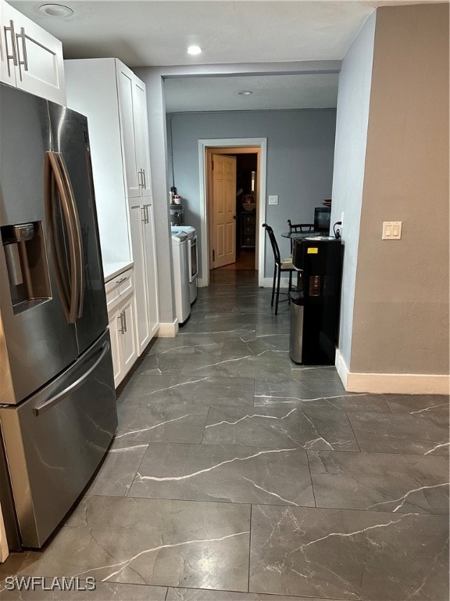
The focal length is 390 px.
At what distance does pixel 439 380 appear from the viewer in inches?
106

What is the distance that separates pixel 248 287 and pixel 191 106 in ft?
8.34

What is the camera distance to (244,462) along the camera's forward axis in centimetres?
207

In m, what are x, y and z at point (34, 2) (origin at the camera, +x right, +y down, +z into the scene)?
(-1.02, -1.59, 2.09)

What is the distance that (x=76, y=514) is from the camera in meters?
1.75

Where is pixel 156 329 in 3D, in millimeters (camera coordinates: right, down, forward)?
(-655, 273, 3746)

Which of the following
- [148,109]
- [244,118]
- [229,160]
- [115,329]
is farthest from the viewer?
[229,160]

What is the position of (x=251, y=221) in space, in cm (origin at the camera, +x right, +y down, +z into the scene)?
(63, -192, 945)

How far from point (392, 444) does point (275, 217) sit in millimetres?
3957

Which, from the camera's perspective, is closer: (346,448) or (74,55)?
(346,448)

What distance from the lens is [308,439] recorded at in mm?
2244

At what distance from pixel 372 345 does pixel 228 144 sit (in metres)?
3.84

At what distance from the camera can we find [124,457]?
6.94 feet

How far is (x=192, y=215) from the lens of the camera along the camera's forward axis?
573 centimetres

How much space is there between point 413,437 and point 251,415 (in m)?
0.95

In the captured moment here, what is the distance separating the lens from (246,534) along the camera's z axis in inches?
64.3

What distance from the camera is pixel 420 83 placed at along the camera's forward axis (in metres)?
2.27

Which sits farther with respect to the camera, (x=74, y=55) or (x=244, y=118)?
(x=244, y=118)

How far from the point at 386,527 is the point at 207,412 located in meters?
1.22

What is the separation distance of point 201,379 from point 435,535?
1768 millimetres

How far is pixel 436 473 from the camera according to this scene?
197 centimetres

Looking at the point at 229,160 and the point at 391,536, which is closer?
the point at 391,536

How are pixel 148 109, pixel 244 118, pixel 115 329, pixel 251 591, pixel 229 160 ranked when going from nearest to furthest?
1. pixel 251 591
2. pixel 115 329
3. pixel 148 109
4. pixel 244 118
5. pixel 229 160
